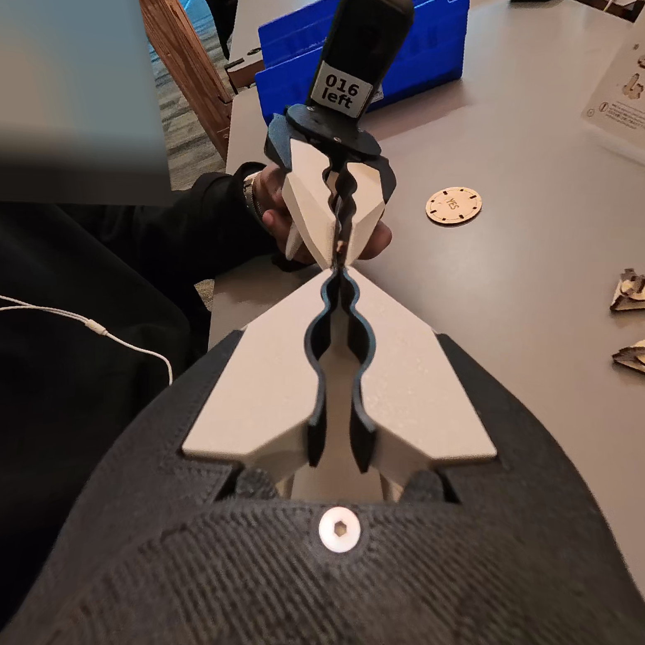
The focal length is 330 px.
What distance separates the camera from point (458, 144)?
1.205 feet

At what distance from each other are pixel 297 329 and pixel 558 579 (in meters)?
0.072

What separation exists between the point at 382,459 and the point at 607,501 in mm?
186

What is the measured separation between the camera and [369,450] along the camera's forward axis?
0.076 meters

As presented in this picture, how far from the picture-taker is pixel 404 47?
1.295 ft

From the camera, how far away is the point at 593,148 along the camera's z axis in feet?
0.978

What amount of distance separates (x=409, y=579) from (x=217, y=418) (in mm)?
45

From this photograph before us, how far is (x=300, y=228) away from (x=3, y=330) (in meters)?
0.211

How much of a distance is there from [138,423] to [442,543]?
61 mm

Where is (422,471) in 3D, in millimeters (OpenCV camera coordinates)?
(18, 27, 62)

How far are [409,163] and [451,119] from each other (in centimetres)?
9.2

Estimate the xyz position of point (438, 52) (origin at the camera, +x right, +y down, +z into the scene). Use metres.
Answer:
(0.153, -0.354, 0.403)

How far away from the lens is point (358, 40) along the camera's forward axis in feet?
0.647

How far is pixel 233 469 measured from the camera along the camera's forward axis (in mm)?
65

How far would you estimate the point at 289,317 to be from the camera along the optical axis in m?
0.102

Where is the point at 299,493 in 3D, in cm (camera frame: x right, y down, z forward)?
(-1.4, 11.4, 23.7)

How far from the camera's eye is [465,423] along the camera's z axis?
0.230 feet

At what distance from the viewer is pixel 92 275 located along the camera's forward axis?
31.9 cm
